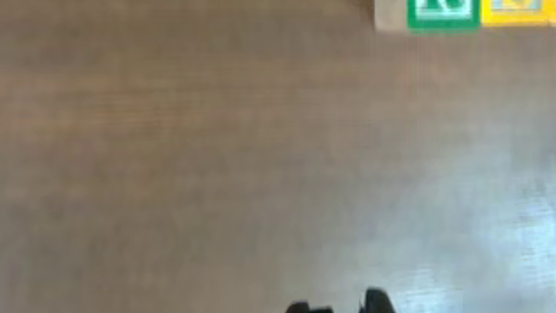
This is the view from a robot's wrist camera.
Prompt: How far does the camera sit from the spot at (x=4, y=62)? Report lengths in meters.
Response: About 0.205 meters.

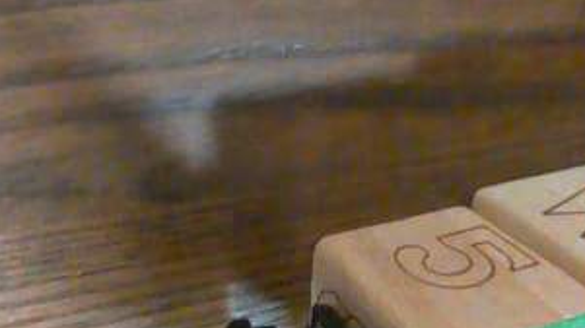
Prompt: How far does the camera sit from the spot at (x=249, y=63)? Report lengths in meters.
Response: About 0.084 meters.

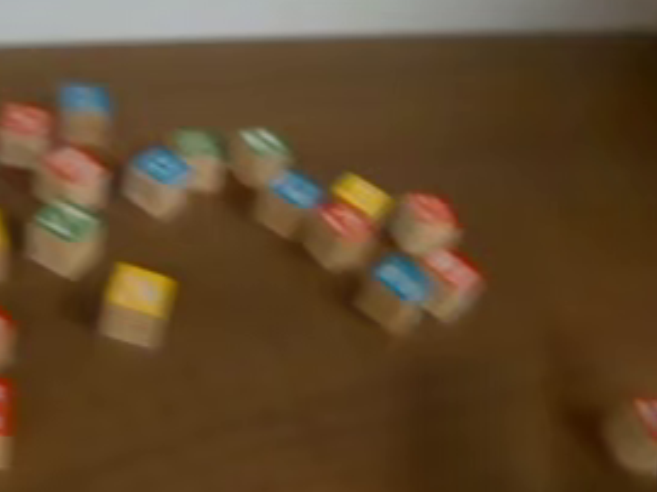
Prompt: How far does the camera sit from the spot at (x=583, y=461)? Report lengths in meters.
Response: About 0.499 meters.

